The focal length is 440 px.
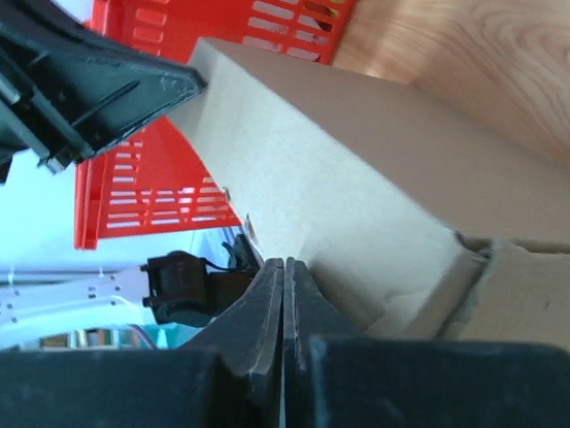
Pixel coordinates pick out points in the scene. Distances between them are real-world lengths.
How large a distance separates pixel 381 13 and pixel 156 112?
25.9 cm

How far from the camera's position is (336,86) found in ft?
0.801

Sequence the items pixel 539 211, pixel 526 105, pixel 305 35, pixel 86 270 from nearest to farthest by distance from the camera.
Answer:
pixel 539 211
pixel 526 105
pixel 305 35
pixel 86 270

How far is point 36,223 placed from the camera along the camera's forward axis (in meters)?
0.791

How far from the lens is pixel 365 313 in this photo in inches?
4.56

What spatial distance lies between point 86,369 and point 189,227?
53.7 cm

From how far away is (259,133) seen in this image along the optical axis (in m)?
0.189

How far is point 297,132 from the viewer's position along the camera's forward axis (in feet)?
0.526

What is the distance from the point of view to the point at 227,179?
8.46 inches

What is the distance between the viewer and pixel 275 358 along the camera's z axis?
78 millimetres

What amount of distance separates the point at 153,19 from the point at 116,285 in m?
0.310

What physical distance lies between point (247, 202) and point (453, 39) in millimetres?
242

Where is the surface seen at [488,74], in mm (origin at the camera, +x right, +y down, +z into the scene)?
(141, -97, 306)

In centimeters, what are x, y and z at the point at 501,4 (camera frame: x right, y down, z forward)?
(14.8, -14.3, 30.0)

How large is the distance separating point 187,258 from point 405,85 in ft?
1.131

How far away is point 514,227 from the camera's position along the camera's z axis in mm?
111

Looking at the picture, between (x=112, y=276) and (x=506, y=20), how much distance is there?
1.587ft

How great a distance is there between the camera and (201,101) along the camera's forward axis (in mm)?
261

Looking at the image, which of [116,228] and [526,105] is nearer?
[526,105]

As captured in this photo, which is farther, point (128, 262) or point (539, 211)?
point (128, 262)

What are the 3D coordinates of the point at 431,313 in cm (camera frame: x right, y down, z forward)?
(3.4, 2.3, 10.2)

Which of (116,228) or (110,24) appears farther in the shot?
(116,228)

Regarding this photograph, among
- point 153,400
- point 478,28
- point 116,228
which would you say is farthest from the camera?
point 116,228
